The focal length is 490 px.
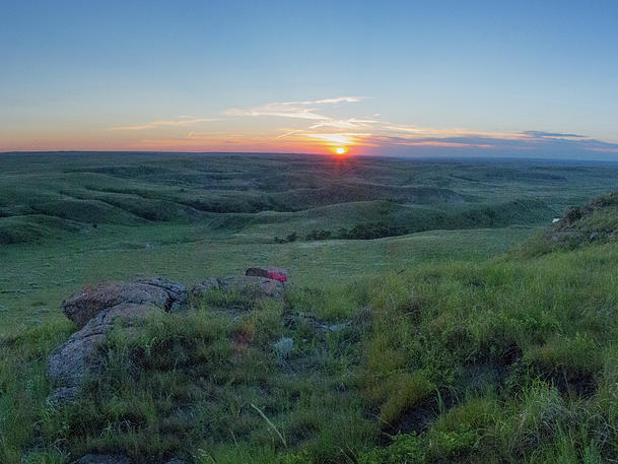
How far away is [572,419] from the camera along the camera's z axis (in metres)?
3.87

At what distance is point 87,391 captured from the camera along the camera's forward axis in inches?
219

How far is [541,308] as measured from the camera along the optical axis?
6.79m

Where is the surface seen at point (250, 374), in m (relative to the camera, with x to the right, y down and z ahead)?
(-0.74, 1.77, 6.03)

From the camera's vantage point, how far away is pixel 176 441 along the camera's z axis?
4.78 meters

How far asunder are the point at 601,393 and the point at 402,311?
3.39 metres

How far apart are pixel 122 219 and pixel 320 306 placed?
59.8 metres

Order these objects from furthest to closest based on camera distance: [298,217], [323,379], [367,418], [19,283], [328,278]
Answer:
[298,217]
[19,283]
[328,278]
[323,379]
[367,418]

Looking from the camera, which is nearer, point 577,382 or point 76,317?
point 577,382

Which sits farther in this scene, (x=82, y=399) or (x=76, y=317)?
(x=76, y=317)

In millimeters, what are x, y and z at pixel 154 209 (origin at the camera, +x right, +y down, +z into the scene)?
(-22400, -3223, 69441)

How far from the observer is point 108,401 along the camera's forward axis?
17.7 feet

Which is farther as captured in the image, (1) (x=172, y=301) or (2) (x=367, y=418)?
(1) (x=172, y=301)

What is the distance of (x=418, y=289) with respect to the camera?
836cm

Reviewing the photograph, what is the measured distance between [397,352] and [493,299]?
2.26m

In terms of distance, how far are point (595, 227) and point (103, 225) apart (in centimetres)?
5550

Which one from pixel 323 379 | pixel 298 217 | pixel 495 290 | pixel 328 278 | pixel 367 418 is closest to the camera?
pixel 367 418

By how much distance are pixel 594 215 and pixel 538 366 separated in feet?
42.3

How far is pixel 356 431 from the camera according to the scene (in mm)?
4526

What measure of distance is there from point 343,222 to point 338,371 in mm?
45423

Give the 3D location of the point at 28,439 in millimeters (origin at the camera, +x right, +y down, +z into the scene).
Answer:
(-2930, 2164, 4947)

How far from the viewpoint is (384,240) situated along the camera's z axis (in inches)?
1484

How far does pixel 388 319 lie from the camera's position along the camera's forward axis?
23.9 ft
